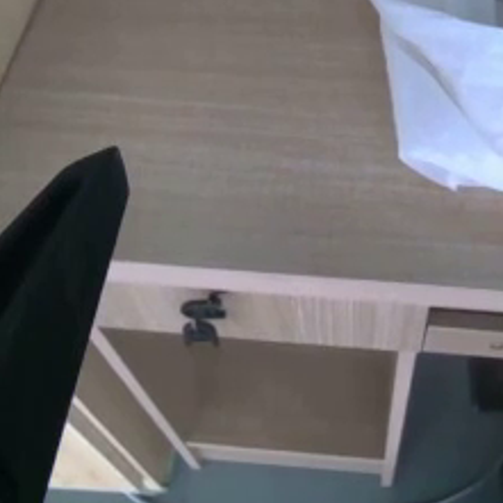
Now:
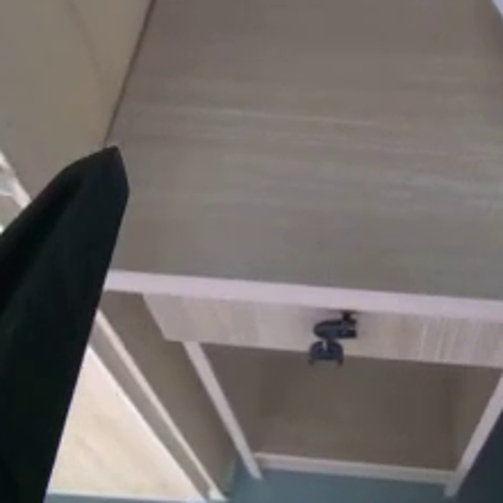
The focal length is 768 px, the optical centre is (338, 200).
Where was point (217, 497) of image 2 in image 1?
[152, 487]
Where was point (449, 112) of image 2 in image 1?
[324, 96]
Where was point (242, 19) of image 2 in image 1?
[130, 7]
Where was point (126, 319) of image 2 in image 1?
hidden
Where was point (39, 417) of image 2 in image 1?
on the gripper
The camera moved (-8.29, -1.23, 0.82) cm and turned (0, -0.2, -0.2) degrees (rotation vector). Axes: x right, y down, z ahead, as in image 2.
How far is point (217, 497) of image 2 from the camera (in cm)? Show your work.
Match in image 1: (152, 487)
Lens distortion: small
Without the rotation = (152, 487) rotated by (0, 0.2, 0.2) degrees = (154, 486)
Disparity in x = 154 - 217 = -63 px
Pixels from centre = 154 - 338 = -184 px
Depth = (focal length * move right - pixels from centre * move ahead) / disparity = (768 * (-8.29) - (-184) * 0.82) / (-63) = (-6366.72 - (-150.88)) / (-63) = -6215.84 / (-63) = 98.7 cm
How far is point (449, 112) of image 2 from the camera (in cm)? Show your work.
Match in image 1: (324, 96)
Lens distortion: small
Without the rotation = (324, 96) rotated by (0, 0.2, 0.2) degrees = (327, 96)
Disparity in x = 327 - 449 = -122 px
Pixels from centre = 327 - 338 = -11 px
Depth = (focal length * move right - pixels from centre * move ahead) / disparity = (768 * (-8.29) - (-11) * 0.82) / (-122) = (-6366.72 - (-9.02)) / (-122) = -6357.7 / (-122) = 52.1 cm
